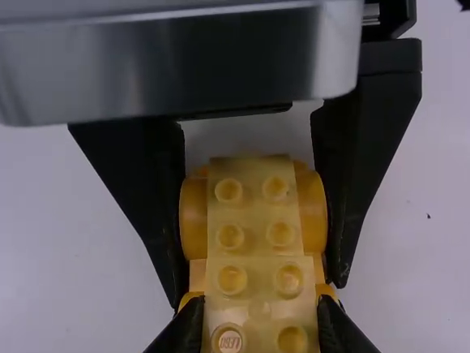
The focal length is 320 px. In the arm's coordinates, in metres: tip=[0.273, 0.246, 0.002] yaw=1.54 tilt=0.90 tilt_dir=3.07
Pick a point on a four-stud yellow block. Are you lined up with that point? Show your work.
Four-stud yellow block: pixel (260, 318)
Spot straight below the gripper: (262, 315)
Offset right in the picture ~ -0.001 m
Offset up in the picture ~ -0.001 m
Picture right, in the arm's axes = (cos(yaw), sin(yaw)) = (cos(1.54), sin(1.54)) = (0.031, 1.000)
Picture up, in the arm's axes = (-sin(yaw), cos(yaw)) = (-1.000, 0.031)
Move = offset right * picture right + offset up * picture up = -0.001 * (0.031, 1.000) + (-0.001) * (-1.000, 0.031) = (0.001, -0.001) m
Goal = tip + move = (0.273, 0.246) + (0.001, -0.001) = (0.274, 0.245) m
Length of the move = sqrt(0.001**2 + (-0.001)**2) = 0.001 m
Lined up (within 0.02 m)? 0.001 < 0.02, so yes
